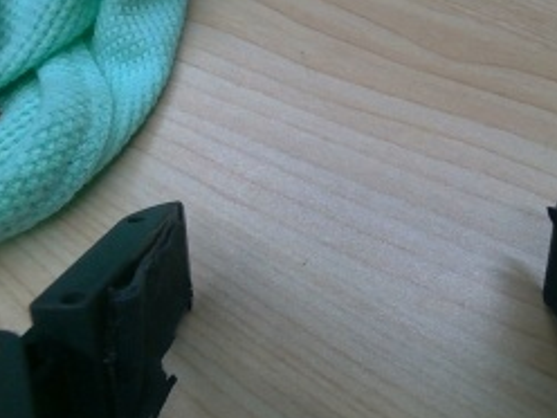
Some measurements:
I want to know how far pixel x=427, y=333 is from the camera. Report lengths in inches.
3.8 inches from the camera.

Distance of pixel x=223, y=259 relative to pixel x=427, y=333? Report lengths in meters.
Best guess: 0.046 meters.

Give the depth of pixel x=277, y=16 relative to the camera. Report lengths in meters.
It's roughly 0.144 meters from the lens.

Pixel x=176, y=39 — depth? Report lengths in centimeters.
Its depth is about 13.9 centimeters.

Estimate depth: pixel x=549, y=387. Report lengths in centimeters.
About 9.0 centimeters.

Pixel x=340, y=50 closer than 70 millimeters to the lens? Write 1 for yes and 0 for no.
0

